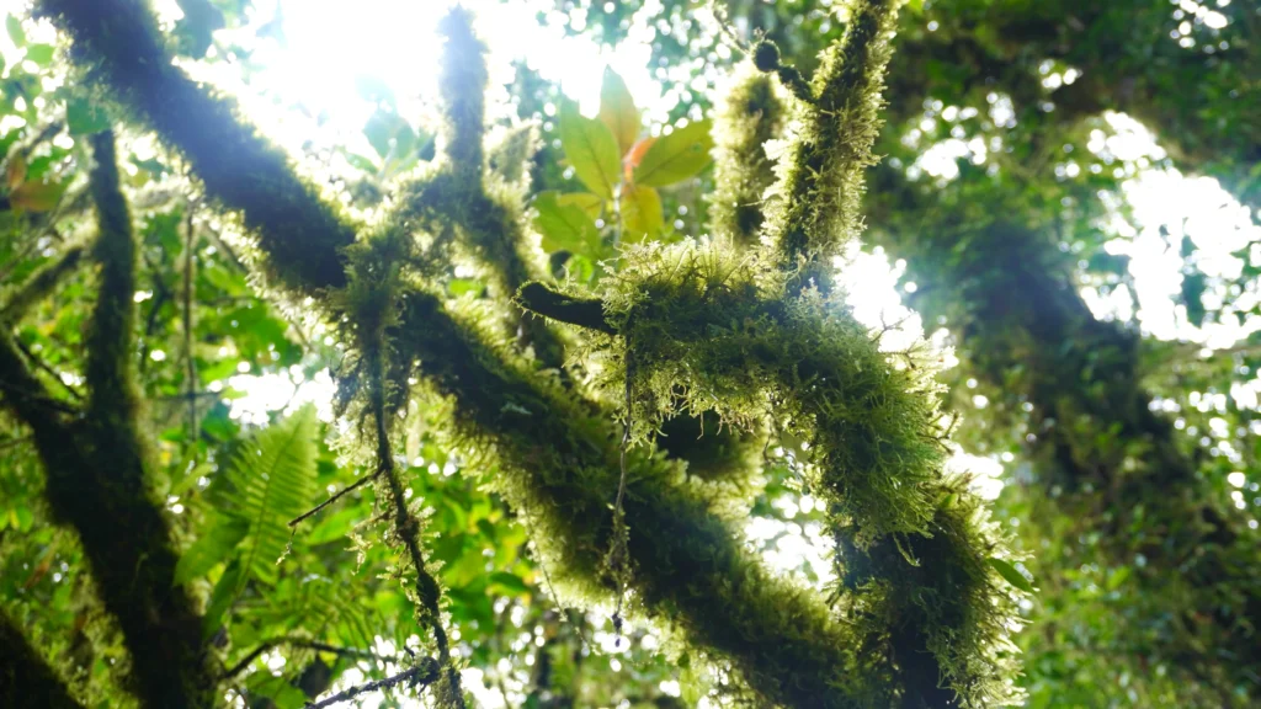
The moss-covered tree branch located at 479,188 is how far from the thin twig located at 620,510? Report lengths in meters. 0.595 meters
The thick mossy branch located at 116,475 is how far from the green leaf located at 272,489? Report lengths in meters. 0.390 meters
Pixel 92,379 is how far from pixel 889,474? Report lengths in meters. 1.571 meters
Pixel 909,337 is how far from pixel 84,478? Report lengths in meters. 1.426 meters
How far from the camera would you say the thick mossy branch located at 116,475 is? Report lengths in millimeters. 1536 millimeters
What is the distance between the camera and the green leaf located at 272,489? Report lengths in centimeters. 137.3 centimeters
